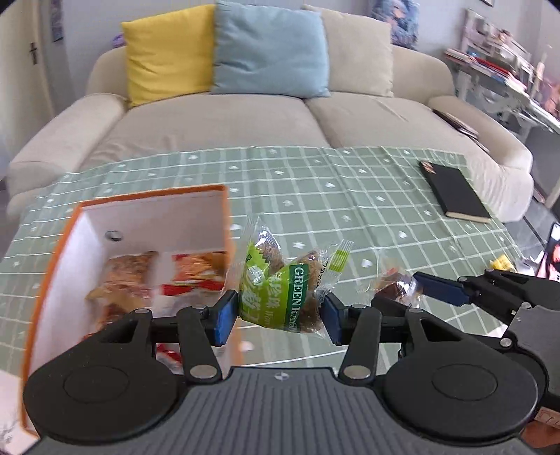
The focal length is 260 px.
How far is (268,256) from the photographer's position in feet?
0.43

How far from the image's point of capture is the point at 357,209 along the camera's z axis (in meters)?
0.46

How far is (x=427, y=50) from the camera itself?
109.4cm

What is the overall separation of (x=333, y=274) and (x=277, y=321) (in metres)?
0.04

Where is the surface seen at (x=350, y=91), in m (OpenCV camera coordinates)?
(0.283, -0.586, 0.935)

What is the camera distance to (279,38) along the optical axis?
0.76 meters

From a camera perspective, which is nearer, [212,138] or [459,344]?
[459,344]

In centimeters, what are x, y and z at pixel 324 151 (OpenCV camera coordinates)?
(10.6, -19.9, 60.8)

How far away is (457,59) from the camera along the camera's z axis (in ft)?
3.37

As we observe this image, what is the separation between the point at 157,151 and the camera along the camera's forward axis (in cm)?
56.8

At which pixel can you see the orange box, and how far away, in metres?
[140,200], 0.290 metres

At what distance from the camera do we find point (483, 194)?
0.71 m

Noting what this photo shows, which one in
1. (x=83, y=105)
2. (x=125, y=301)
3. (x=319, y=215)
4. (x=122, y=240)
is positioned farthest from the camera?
(x=83, y=105)

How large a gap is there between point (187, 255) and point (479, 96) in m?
1.76

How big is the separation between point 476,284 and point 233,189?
1.381 ft

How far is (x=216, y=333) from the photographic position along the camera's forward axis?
0.313ft

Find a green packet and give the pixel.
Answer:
(280, 291)

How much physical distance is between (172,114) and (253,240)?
2.536 ft

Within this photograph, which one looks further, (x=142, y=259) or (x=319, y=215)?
(x=319, y=215)
